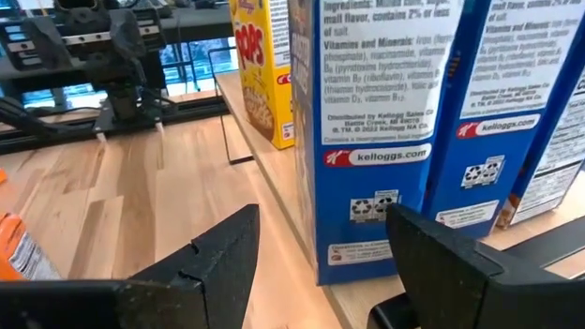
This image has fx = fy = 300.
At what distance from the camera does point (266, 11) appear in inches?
~7.3 inches.
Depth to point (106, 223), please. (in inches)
~15.6 inches.
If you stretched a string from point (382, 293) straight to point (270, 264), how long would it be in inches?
~8.4 inches.
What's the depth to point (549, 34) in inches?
~3.8 inches.
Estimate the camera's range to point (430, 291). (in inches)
~3.0 inches.
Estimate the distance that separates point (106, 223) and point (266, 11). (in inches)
~13.8 inches.
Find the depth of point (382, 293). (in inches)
~5.2 inches.
